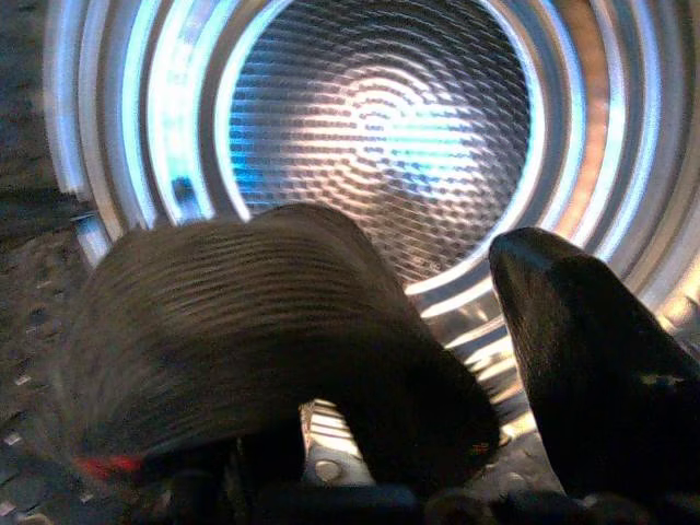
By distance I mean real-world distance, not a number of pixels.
How far is the spot at (60, 16) away from the spot at (464, 58)? A rough figure will do.

~37 cm.

Need the closer of the spot at (189, 79) and the spot at (605, 31) to the camera.

The spot at (605, 31).

Please tell me the depth of the spot at (375, 67) as seen from the camera. A rough figure will do.

~43 cm.

Check: the spot at (464, 58) nearer than 81 cm to camera? Write 1 for yes and 0 for no.

1

Range to the spot at (674, 86)? A rough figure will do.

~37 cm.

How long would a straight line from the spot at (189, 79) to the spot at (674, 86) be? A rough figure will do.

~44 cm.

For this image, determine the depth of the spot at (404, 95). A rough figure will do.

~43 cm.

